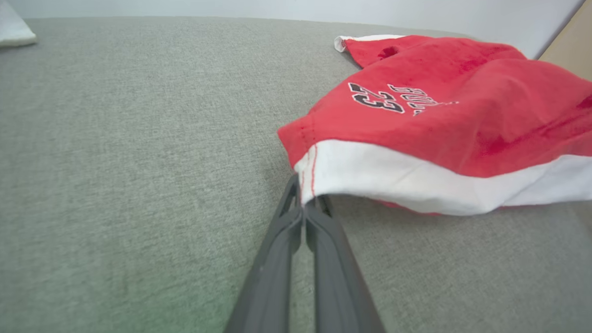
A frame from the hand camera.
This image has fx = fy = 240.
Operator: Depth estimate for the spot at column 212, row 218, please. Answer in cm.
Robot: 11.4
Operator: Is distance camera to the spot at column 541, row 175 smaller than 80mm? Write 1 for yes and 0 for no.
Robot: 0
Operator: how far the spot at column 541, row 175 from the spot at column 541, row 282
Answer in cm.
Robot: 6.5
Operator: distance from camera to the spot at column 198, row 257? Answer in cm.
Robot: 10.4
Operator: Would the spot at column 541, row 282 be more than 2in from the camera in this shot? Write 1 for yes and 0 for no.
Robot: 1
